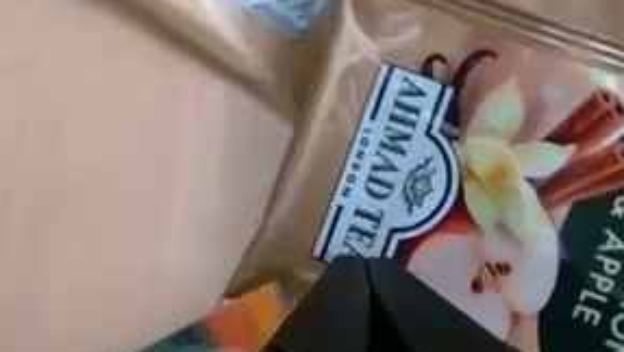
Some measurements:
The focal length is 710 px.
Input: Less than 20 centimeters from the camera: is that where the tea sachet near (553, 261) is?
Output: yes
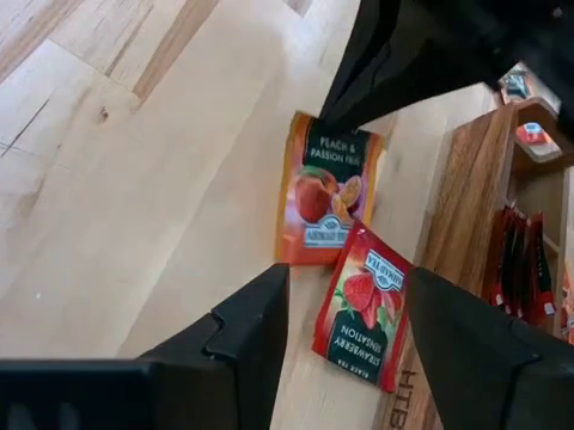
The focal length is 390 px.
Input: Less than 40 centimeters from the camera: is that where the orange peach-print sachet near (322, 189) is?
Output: yes
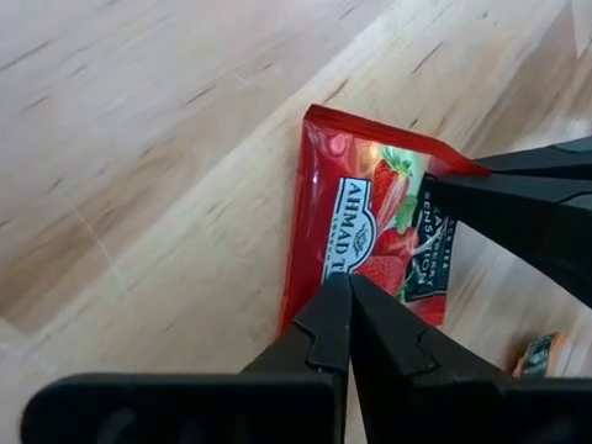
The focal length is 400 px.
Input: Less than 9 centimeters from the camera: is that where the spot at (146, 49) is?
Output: yes
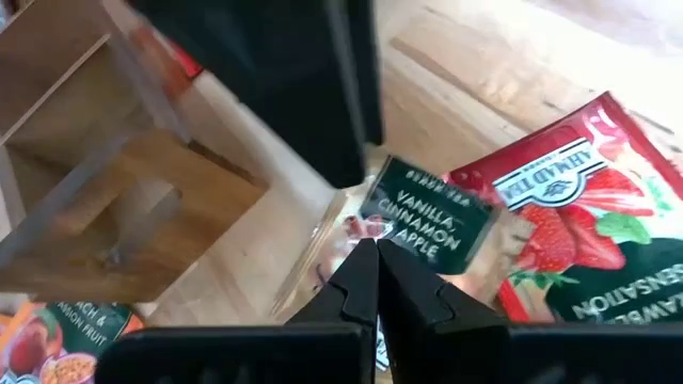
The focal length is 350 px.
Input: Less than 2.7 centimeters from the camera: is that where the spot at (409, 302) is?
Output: no
